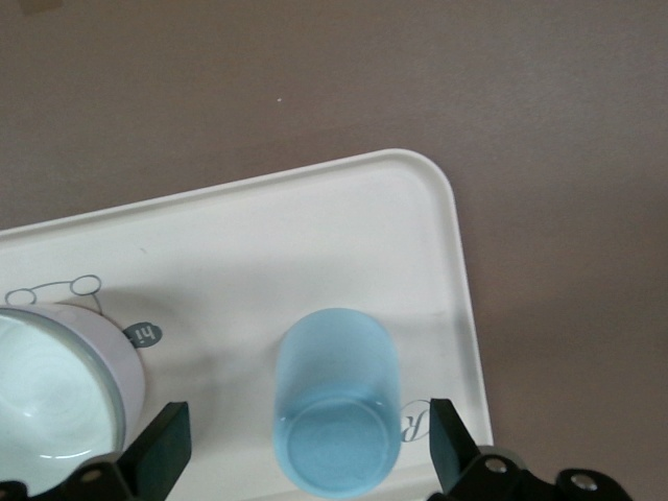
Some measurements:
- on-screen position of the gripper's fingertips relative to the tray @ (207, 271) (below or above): Below.
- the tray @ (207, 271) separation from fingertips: 12 centimetres.
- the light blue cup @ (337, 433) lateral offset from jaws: Right by 1 centimetre.
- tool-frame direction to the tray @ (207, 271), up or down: Go up.
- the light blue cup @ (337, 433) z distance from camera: 16 centimetres.
